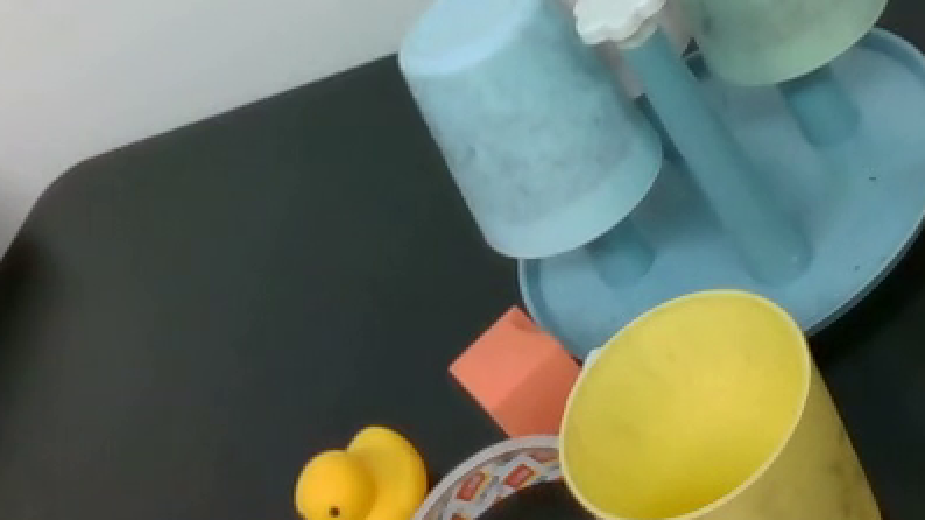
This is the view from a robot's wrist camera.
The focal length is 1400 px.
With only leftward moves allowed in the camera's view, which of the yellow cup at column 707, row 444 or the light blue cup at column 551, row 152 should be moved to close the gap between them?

The yellow cup

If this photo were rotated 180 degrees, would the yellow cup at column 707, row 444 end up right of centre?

No

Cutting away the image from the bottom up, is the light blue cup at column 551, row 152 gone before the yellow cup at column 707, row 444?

No

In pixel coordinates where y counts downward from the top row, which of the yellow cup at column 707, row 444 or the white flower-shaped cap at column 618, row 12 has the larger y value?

The yellow cup

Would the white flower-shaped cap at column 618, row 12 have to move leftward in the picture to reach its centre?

Yes

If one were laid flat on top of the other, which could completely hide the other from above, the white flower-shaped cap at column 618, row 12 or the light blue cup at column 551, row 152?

The light blue cup

